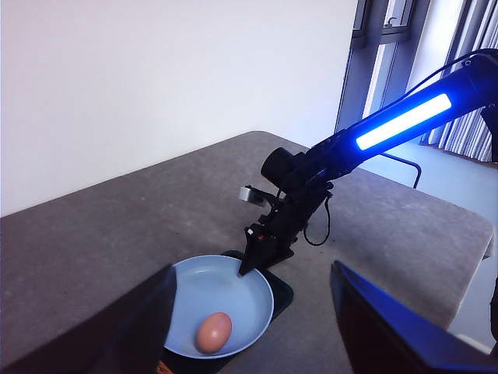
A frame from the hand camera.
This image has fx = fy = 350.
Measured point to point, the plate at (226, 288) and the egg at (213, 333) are 5 in apart.
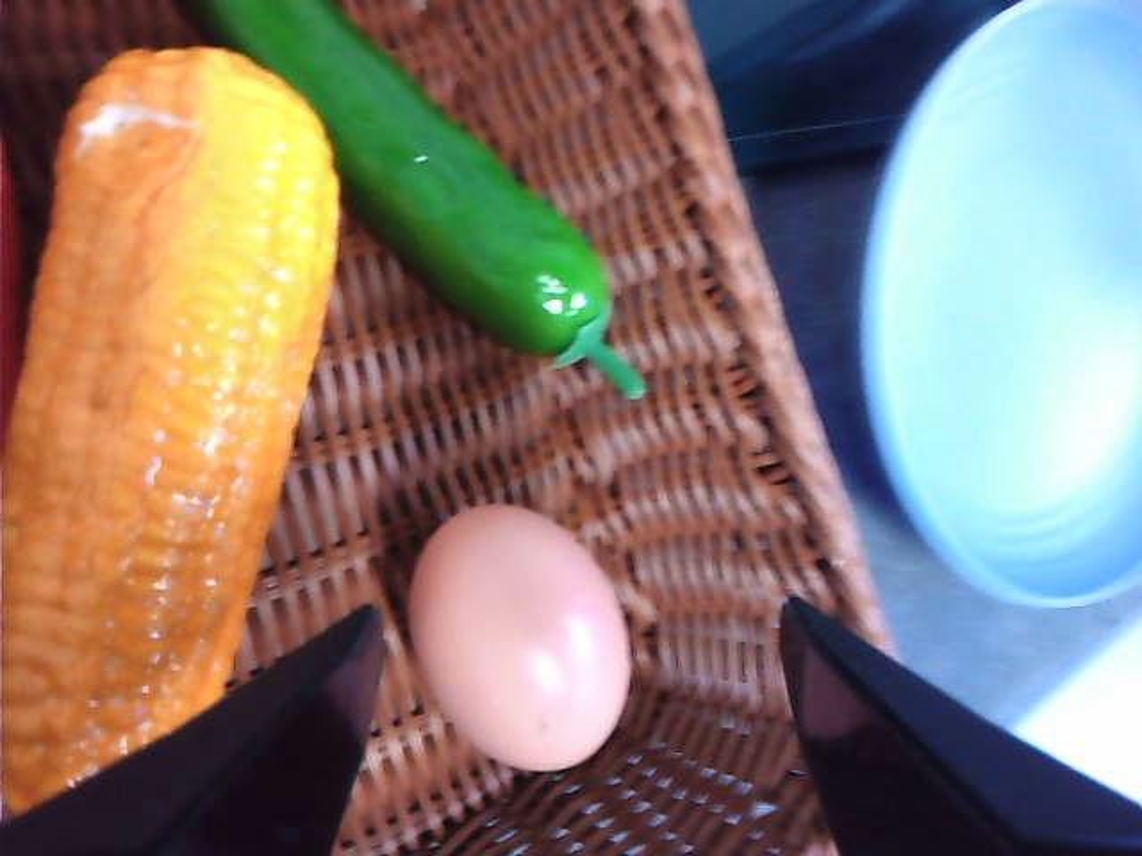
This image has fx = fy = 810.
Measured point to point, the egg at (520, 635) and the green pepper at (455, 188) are 4 in apart.
